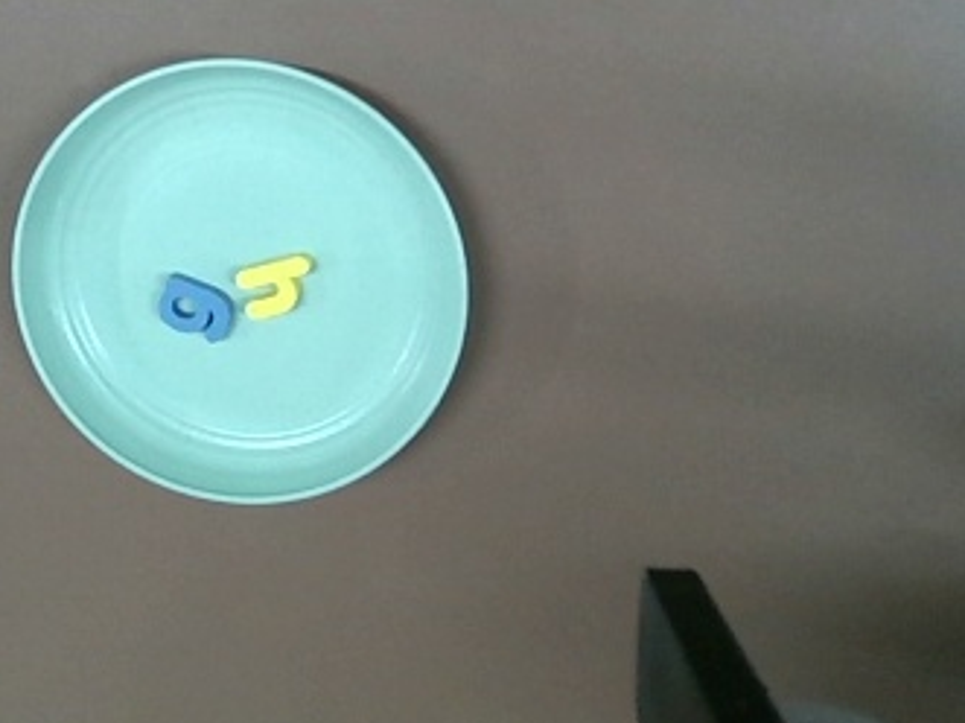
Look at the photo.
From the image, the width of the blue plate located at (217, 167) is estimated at 8 inches.
